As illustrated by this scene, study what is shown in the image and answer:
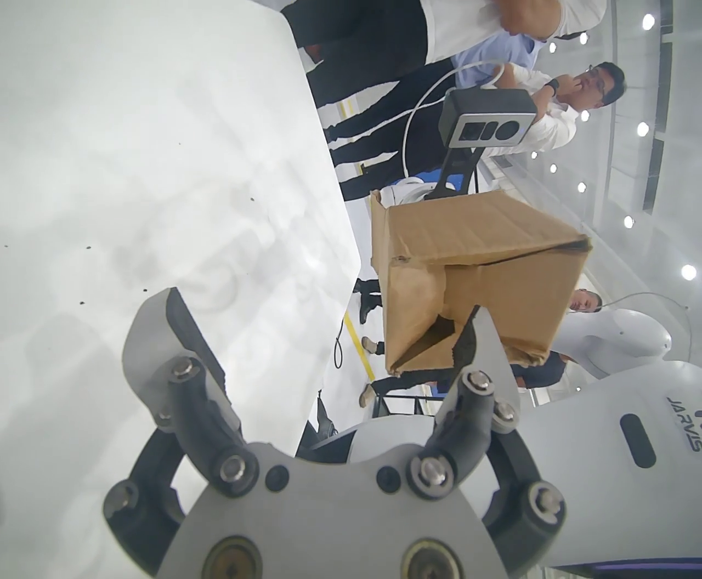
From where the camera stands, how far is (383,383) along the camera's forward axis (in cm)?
242.7

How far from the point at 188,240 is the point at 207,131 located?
0.137 metres

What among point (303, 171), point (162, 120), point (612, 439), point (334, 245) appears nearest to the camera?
point (162, 120)

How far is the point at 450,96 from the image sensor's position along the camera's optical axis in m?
0.197

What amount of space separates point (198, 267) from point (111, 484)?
0.193 m

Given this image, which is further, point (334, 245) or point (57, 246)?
point (334, 245)

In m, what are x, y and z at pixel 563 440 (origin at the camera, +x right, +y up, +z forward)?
(0.319, -0.205, 0.344)

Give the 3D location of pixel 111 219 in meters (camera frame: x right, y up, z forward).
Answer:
(-0.177, 0.059, 0.198)

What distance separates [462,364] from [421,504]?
0.193 feet

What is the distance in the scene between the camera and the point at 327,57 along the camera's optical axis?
884 millimetres

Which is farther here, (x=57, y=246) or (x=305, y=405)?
(x=305, y=405)

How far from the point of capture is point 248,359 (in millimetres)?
327

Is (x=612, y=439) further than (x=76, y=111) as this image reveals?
Yes

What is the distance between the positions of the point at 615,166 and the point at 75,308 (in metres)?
5.827

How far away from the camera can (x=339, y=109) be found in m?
2.481

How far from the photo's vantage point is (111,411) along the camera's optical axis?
0.184 meters

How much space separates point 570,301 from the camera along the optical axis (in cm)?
11.8

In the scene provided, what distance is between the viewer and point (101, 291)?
188 mm

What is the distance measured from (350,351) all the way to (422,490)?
2105 millimetres

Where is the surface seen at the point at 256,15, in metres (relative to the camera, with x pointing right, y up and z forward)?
(-0.131, 0.459, 0.399)

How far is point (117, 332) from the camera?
196 mm

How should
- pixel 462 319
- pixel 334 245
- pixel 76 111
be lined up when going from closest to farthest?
pixel 462 319 → pixel 76 111 → pixel 334 245

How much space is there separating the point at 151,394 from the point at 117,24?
1.080ft
